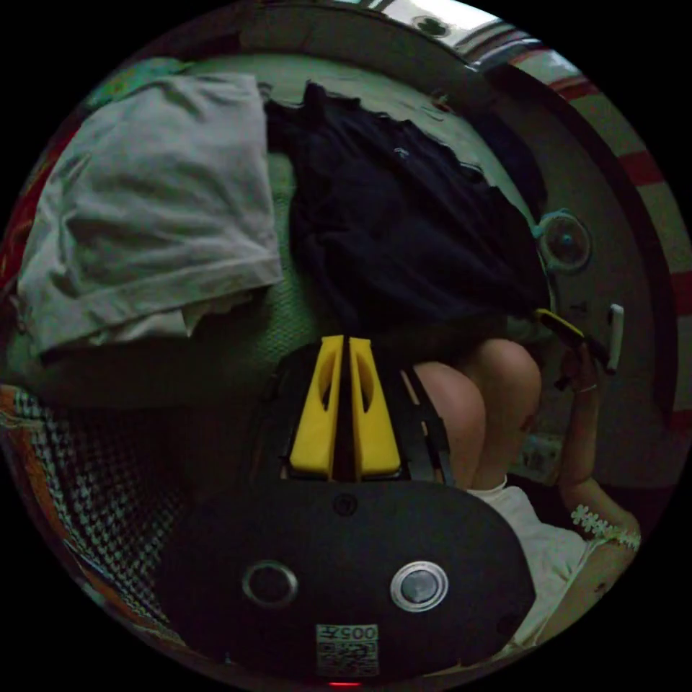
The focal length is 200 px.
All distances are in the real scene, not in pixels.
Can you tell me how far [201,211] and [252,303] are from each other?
0.16 meters

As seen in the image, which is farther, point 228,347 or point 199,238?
point 228,347

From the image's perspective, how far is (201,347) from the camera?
277 millimetres

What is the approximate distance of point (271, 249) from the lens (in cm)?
25.4

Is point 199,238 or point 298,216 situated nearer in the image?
point 199,238

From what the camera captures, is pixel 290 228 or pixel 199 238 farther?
pixel 290 228

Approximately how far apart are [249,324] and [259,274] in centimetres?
9.1

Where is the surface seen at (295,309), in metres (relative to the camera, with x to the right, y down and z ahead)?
(-0.087, -0.070, 0.329)

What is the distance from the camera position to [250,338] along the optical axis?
1.000 ft

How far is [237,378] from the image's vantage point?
31.9cm

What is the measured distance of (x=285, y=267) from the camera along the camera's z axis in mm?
318

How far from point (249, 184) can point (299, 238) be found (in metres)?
0.13

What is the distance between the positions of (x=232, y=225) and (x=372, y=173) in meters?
0.31

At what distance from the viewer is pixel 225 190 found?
0.18 meters

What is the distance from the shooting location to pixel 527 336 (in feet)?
2.25

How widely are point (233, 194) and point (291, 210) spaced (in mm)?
144

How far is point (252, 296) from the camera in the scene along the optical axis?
0.30 meters

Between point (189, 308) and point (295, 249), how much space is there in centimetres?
20.5

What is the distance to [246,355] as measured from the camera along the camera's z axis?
1.008 feet

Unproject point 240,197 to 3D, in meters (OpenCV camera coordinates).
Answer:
(-0.143, -0.203, 0.200)

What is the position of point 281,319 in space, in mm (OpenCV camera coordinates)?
(-109, -52, 321)
